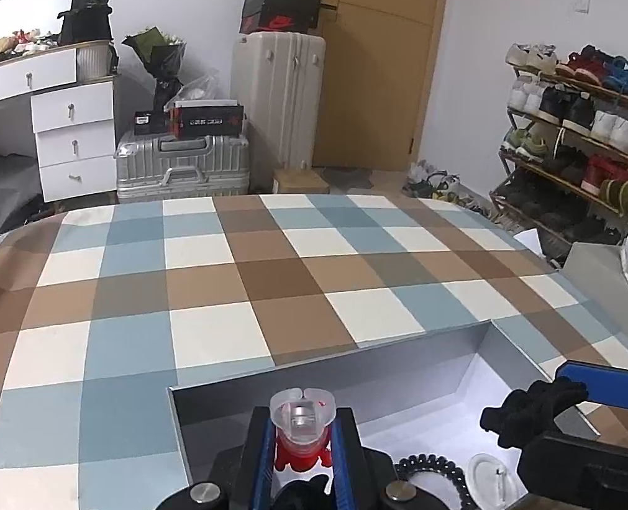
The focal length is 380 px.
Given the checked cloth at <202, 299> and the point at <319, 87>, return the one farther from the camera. point at <319, 87>
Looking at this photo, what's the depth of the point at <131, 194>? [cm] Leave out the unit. 120.1
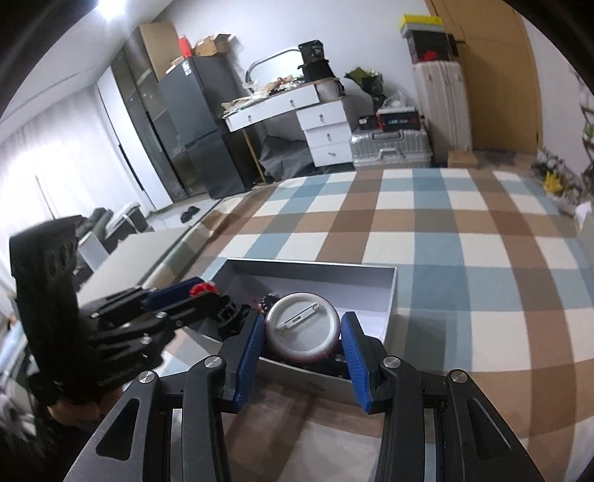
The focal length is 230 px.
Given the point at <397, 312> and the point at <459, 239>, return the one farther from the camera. point at <459, 239>
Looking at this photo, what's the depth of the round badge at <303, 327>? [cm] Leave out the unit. 11.9
